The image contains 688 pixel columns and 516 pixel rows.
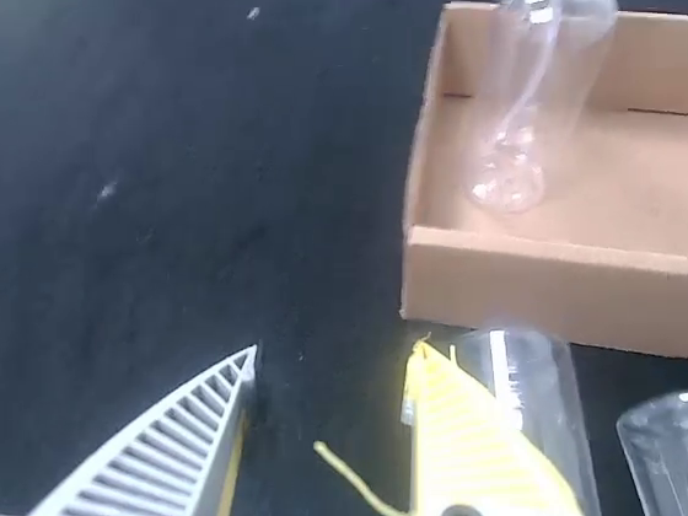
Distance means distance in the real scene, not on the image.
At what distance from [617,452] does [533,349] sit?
48 millimetres

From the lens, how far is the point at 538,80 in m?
0.227

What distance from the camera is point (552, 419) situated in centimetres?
17.2

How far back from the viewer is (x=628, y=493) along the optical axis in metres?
0.185

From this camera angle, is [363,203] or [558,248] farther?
[363,203]

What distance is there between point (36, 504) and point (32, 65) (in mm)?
282

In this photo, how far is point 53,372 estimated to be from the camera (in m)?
0.224

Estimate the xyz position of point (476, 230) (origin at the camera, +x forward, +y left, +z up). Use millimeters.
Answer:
(254, -59, 12)

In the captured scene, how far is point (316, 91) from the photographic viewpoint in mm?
320

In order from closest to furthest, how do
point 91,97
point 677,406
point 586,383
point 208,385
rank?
point 208,385 → point 677,406 → point 586,383 → point 91,97

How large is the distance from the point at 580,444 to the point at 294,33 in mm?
289

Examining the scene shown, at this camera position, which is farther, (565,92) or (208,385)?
(565,92)

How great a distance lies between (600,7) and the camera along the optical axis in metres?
0.202

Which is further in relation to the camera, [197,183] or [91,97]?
[91,97]

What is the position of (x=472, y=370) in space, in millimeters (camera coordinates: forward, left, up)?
(186, -42, -37)

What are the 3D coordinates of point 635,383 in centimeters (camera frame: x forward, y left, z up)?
(20.7, -10.5, -4.5)

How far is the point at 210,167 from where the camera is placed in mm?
288

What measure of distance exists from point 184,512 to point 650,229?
23.3cm

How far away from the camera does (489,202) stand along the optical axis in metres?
0.261

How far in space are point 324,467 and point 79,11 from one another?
1.191ft

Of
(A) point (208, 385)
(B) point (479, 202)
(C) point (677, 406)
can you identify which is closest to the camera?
(A) point (208, 385)

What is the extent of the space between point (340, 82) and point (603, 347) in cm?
19.9

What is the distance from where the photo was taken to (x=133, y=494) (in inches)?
3.23
